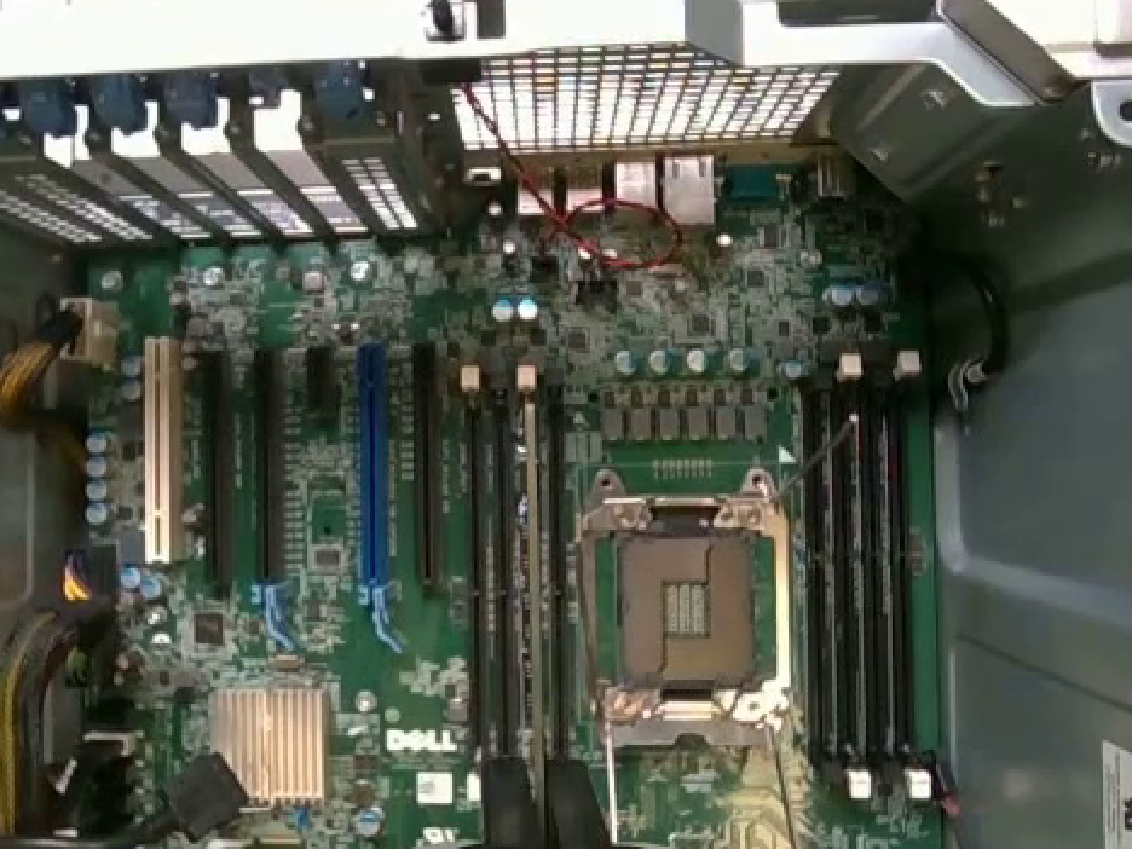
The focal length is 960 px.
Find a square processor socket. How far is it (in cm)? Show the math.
Location: (685, 588)
Edges: (685, 538), (688, 693)
Apparent size = sqrt((688 - 685)**2 + (693 - 538)**2) = 155 px
True size ~ 5.7 cm
Depth = focal length * true size / apparent size = 960 * 5.7 / 155 = 35.3 cm
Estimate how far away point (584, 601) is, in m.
0.359
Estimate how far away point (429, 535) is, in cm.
35.9
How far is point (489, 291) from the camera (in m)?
0.367
